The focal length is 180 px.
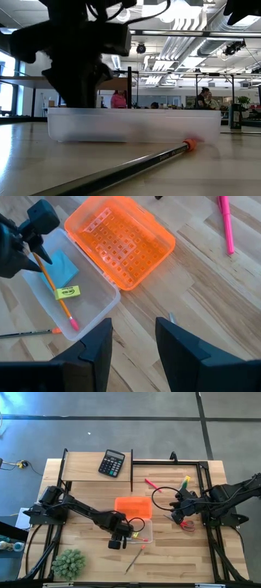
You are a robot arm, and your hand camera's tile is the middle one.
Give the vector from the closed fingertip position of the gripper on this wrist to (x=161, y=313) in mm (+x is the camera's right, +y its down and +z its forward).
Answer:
(52, 17, 221)

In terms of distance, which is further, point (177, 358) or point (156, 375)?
point (156, 375)

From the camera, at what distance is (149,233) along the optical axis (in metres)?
0.36

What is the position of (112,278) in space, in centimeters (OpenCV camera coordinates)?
(-3.6, -3.1, 35.5)

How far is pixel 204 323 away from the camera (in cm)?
31.4

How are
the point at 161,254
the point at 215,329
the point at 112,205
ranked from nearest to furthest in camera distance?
the point at 215,329
the point at 161,254
the point at 112,205

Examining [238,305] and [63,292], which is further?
[63,292]

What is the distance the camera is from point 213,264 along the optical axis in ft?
1.09

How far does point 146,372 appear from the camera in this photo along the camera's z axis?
313 mm

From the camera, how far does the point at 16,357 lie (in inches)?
14.37

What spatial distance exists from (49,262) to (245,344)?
1.282 ft

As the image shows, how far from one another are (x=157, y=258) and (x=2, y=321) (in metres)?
0.38

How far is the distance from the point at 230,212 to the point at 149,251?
0.17 metres

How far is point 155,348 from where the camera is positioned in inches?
12.55

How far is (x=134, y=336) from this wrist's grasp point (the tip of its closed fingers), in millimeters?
228

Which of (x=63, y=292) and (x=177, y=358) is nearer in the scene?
(x=177, y=358)

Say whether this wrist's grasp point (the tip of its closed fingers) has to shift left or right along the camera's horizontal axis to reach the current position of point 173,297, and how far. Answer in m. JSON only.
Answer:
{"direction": "right", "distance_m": 0.076}

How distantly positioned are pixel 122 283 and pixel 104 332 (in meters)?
0.28

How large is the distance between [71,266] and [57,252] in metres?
0.05

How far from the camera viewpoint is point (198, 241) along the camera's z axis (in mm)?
346

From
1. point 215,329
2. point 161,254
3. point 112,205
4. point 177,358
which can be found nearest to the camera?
point 177,358

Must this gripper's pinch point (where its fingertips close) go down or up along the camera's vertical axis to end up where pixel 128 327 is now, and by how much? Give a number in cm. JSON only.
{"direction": "down", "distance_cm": 4.5}

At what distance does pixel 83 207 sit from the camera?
0.38m

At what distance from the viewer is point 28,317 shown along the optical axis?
1.241ft

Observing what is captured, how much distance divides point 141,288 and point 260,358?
0.22 meters

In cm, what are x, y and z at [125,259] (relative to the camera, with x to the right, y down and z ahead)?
(-1.1, -7.1, 36.4)

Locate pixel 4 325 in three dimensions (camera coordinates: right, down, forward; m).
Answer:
(-0.291, 0.073, 0.387)
